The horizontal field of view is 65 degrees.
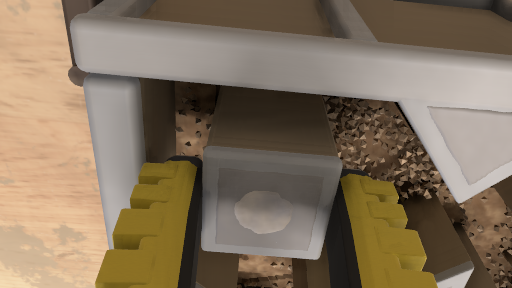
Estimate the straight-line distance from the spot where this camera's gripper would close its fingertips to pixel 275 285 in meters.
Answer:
0.11

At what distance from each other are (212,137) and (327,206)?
40mm

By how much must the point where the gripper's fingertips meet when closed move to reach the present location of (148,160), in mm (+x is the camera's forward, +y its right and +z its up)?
(10, -38, 17)

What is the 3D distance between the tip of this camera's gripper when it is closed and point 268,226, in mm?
5

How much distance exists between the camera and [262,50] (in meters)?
0.10

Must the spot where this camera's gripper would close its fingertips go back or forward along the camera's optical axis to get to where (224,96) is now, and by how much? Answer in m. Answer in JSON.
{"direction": "forward", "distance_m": 0.022}

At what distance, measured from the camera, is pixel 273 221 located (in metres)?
0.12

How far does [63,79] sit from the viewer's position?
221 mm

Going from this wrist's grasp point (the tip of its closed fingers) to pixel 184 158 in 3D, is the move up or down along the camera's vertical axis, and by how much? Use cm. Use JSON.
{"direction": "up", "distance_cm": 1.8}

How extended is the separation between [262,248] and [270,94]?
5.5 centimetres

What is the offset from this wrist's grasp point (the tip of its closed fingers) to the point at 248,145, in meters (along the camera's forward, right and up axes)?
(-0.004, -0.005, 0.022)

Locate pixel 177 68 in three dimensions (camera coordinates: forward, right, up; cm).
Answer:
(10.4, -2.0, 2.0)

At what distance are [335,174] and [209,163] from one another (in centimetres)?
3.6

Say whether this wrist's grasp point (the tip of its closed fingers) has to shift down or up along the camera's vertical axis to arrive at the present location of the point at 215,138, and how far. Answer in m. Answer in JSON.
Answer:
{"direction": "up", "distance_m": 0.024}

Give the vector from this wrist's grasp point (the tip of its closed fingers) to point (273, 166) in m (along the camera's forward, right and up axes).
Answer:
(-0.008, 0.002, 0.016)

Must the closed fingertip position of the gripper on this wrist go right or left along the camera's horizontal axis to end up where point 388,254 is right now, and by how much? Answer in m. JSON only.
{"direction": "right", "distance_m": 0.029}

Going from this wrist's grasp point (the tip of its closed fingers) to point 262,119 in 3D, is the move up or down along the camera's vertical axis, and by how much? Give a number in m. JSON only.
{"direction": "up", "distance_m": 0.031}

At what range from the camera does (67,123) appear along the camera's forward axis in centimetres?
23.7

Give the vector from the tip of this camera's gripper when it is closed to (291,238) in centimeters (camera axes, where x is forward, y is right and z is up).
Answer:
(0.7, 0.8, -0.7)

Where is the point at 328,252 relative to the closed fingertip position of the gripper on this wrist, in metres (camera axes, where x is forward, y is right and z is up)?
(0.000, 0.019, -0.010)
